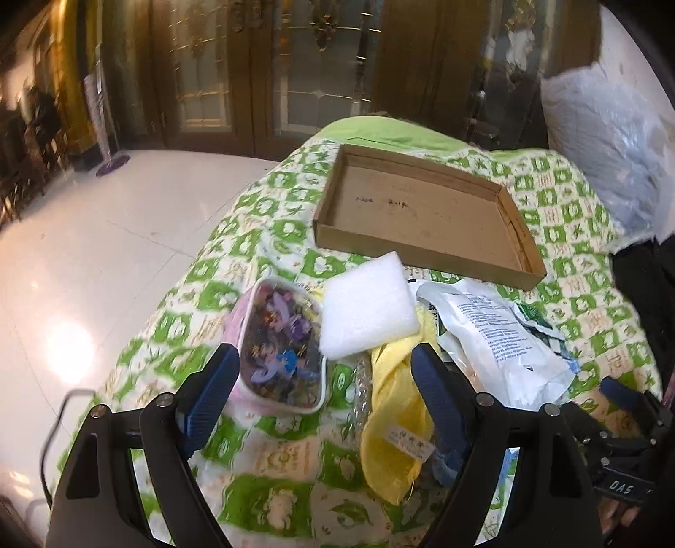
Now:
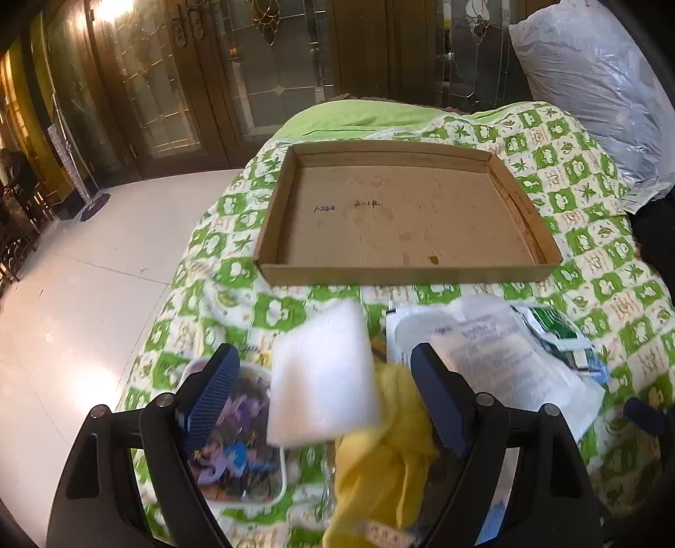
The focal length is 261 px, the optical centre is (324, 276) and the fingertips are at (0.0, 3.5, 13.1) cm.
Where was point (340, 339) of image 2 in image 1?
[387, 274]
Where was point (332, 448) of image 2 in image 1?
[368, 364]
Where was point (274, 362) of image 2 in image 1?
[326, 292]
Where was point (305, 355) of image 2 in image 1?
[359, 285]
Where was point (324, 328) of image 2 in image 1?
[374, 267]
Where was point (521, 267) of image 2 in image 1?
[513, 270]
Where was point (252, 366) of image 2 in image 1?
[307, 294]
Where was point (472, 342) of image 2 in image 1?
[474, 304]
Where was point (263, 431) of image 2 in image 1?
[314, 343]
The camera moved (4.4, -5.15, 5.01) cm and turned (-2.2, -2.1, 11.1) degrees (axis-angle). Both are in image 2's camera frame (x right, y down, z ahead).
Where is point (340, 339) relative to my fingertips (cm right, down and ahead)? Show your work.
In image 1: (387, 274)
Lens distortion: small
Without the rotation = (387, 274) rotated by (2.2, 2.1, -11.1) degrees = (395, 251)
Disparity in y = 251 - 339 = -88 px
Pixels from centre = 251 - 276 = -25 px
Depth = (focal length * move down - pixels from centre * move ahead) / disparity = (261 * (-5.15) - (-25) * 5.01) / (-88) = (-1344.15 - (-125.25)) / (-88) = -1218.9 / (-88) = 13.9 cm
Right of the camera = (x - centre x) * depth / focal length = (340 - 324) * 13.9 / 261 = 0.9 cm
Down from the camera = (y - centre y) * depth / focal length = (339 - 276) * 13.9 / 261 = 3.4 cm
Offset = (right, down, depth) - fingertips = (0.9, 3.4, 13.9) - (0.0, 3.5, 13.1) = (0.9, -0.1, 0.8) cm
Between the fingers? maybe
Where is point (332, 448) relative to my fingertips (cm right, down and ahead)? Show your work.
In image 1: (368, 364)
Lens distortion: too large to triangulate
Estimated depth ≈ 14.7 cm
Right of the camera ≈ 0.5 cm
Down from the camera ≈ 11.6 cm
Offset = (right, down, depth) - fingertips = (0.5, 11.6, 14.7) - (0.0, 3.5, 13.1) = (0.5, 8.1, 1.6) cm
Between the fingers? no
